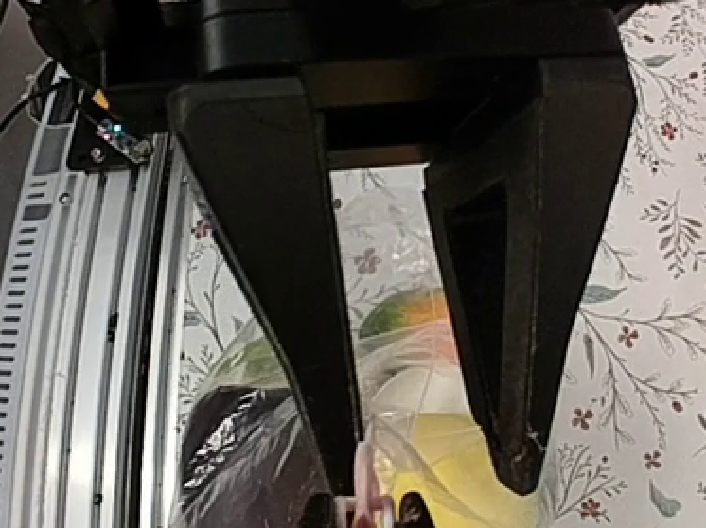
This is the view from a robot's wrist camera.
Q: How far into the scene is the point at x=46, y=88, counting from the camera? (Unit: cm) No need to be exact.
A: ~55 centimeters
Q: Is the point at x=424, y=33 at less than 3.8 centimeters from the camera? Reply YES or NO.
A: NO
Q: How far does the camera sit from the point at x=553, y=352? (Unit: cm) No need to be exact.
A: ~11 centimeters
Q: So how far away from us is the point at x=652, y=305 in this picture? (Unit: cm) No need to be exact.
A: ~40 centimeters
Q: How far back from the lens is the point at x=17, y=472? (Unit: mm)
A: ~421 millimeters
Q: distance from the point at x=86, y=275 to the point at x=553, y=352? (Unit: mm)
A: ~437 millimeters
